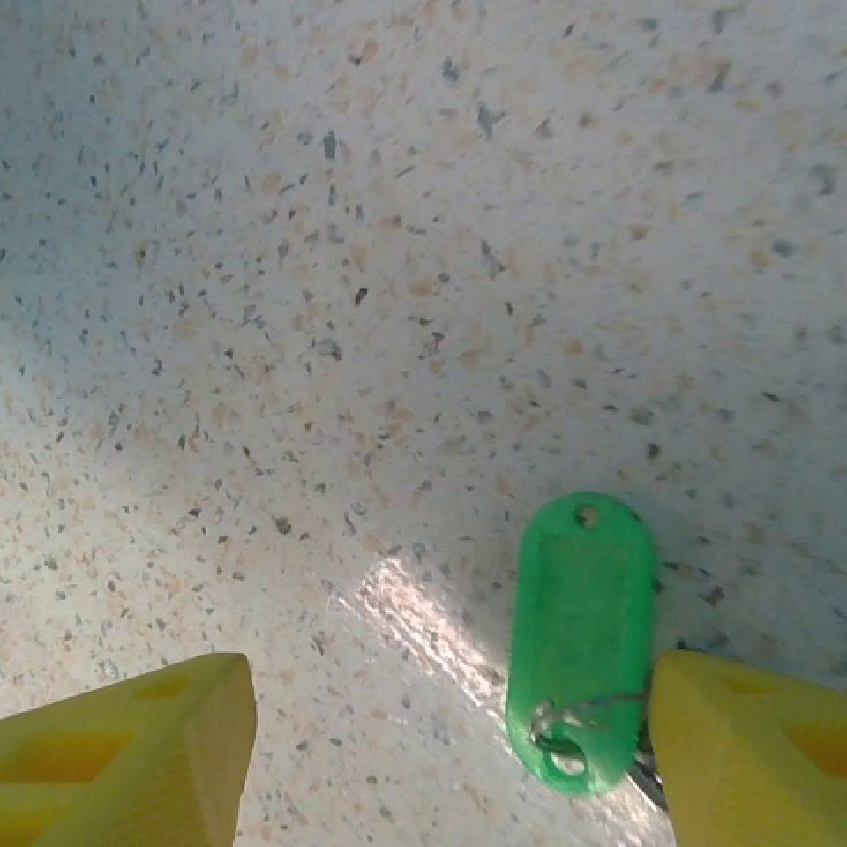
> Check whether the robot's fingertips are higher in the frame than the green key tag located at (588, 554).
No.
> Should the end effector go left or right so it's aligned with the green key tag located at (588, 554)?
Right.
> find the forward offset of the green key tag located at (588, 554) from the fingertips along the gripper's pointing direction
Around 0.9in.
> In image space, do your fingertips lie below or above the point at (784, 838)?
Above.
